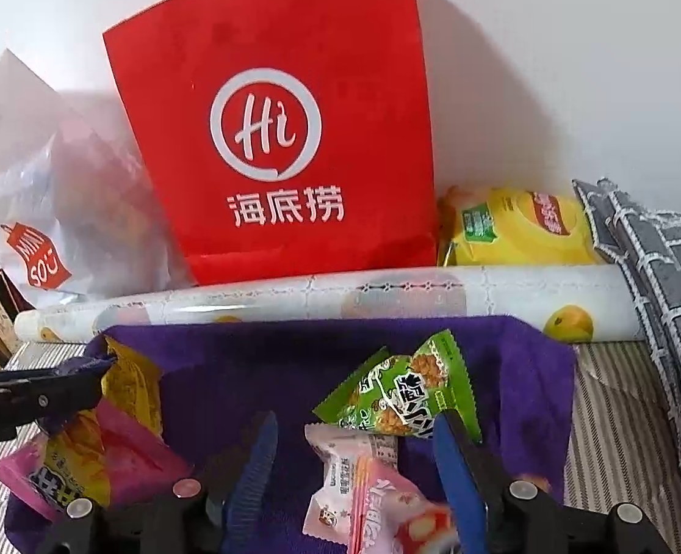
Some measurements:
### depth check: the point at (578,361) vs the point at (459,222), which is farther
The point at (459,222)

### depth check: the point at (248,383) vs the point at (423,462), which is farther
The point at (248,383)

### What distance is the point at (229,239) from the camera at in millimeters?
311 mm

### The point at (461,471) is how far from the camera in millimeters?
81 mm

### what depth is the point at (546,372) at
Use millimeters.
194 mm

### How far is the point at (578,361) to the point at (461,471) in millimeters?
201 mm

